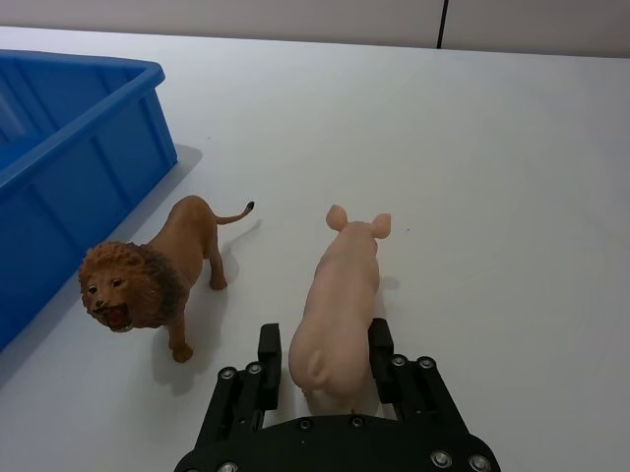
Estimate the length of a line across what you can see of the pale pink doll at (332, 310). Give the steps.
Physical size ≈ 2.9 cm
Endpoints: (304, 306), (374, 316)
Size in pixels = √((374 − 304)² + (316 − 306)²) = 71 px
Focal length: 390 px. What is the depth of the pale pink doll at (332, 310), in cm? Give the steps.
Depth = focal length × physical size / size in pixels = 390 × 2.9 / 71 = 15.9 cm
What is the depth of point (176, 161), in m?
0.301
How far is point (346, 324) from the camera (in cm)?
15.3
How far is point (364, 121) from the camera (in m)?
0.328
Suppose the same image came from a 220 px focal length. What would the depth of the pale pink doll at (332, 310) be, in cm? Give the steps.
Depth = focal length × physical size / size in pixels = 220 × 2.9 / 71 = 9.0 cm
